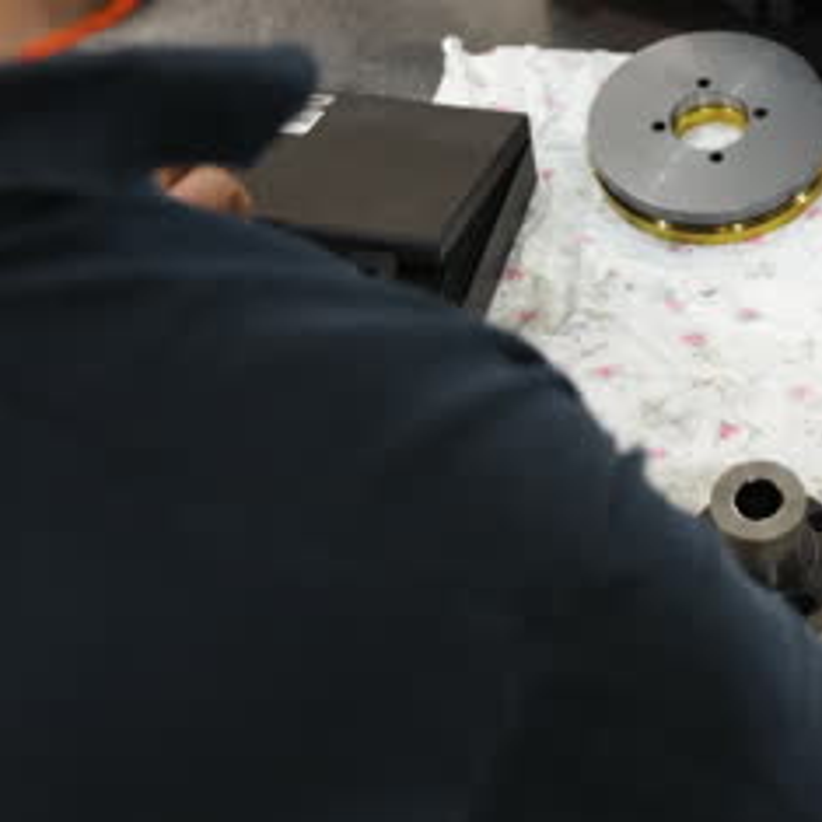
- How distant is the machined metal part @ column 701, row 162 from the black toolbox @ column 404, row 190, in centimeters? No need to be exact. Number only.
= 24
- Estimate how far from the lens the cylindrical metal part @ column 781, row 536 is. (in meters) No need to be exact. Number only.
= 1.49
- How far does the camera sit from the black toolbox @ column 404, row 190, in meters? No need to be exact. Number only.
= 1.65
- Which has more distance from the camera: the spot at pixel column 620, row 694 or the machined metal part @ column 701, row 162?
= machined metal part @ column 701, row 162
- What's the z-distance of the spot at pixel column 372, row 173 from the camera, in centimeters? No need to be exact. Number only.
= 166
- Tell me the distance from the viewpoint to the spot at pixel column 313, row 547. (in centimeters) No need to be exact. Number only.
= 99
